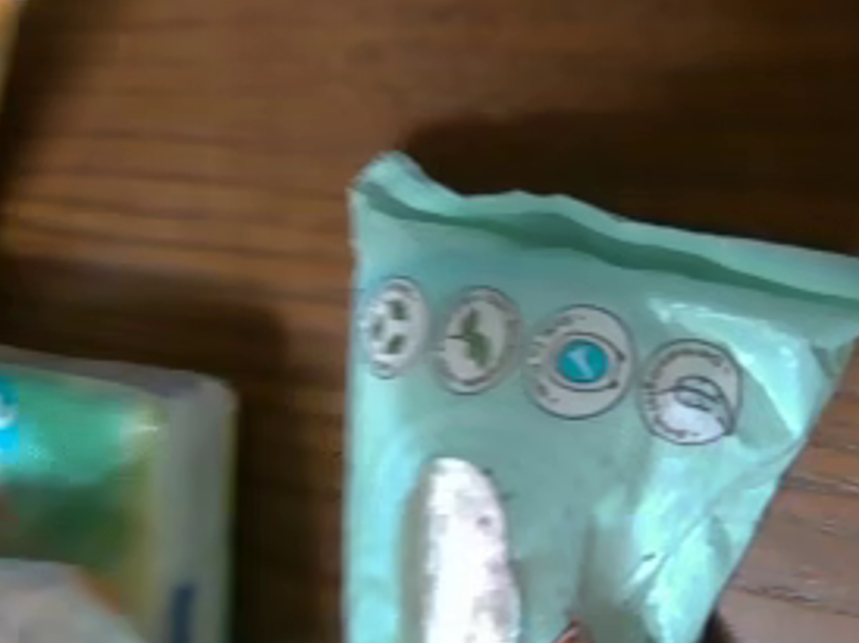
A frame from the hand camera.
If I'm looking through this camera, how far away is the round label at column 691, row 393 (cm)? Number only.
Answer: 12.6
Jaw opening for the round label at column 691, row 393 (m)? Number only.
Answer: 0.012
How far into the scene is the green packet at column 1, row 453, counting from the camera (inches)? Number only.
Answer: 6.7
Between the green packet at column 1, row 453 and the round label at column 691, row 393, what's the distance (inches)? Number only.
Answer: 4.6
